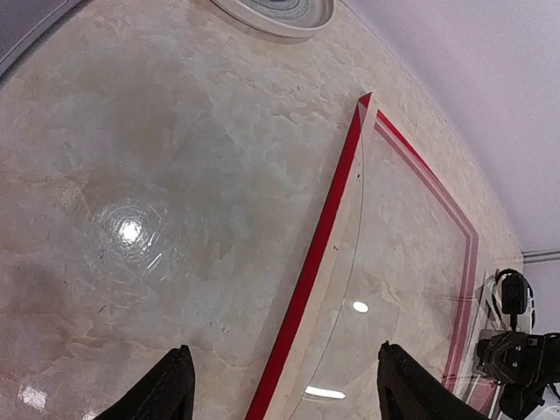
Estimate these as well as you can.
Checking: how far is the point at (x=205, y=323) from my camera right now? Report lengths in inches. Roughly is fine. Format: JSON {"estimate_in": 8}
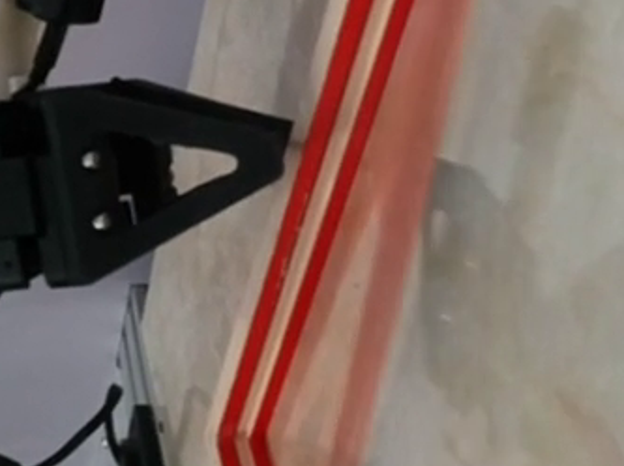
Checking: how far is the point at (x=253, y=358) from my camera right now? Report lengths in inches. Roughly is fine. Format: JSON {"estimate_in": 15}
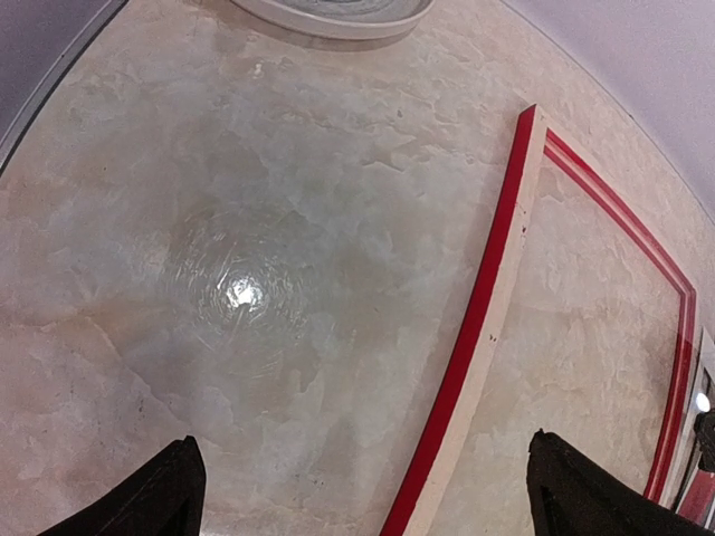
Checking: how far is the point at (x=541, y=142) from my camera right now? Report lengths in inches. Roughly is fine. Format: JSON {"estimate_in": 11}
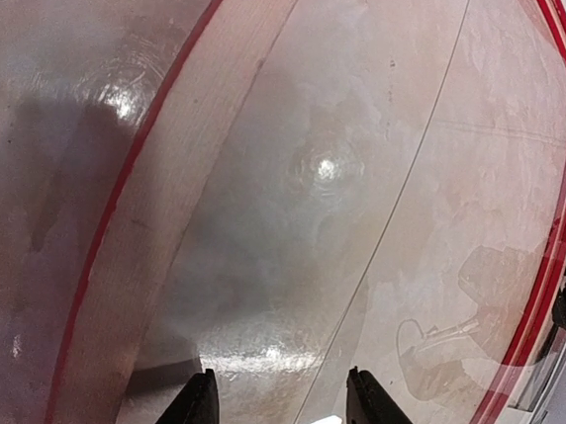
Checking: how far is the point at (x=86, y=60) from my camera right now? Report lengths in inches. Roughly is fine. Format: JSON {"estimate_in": 3}
